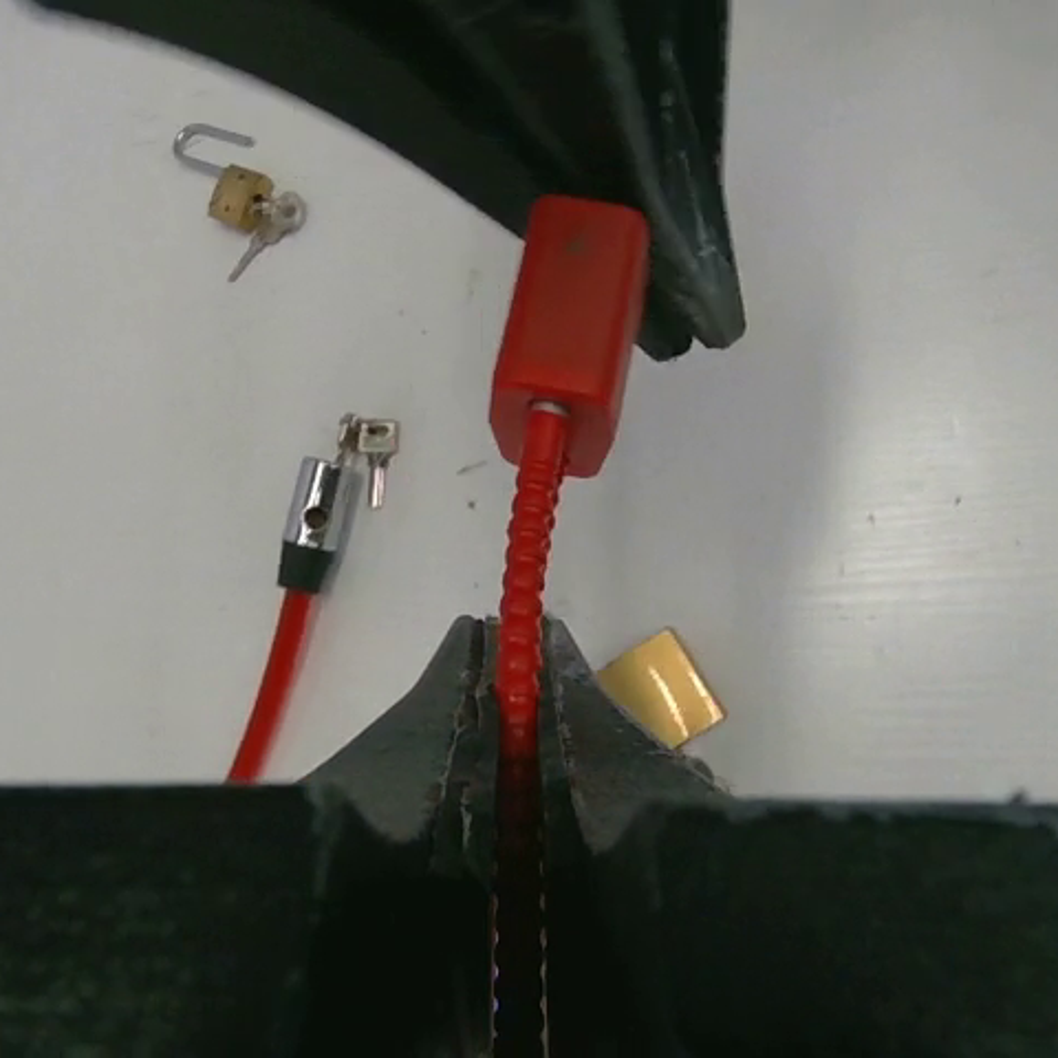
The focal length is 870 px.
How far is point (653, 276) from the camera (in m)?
0.146
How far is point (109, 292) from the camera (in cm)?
49.0
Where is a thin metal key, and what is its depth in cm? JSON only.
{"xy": [285, 210], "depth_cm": 43.7}
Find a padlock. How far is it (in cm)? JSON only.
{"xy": [241, 188], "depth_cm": 44.1}
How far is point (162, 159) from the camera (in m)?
0.487
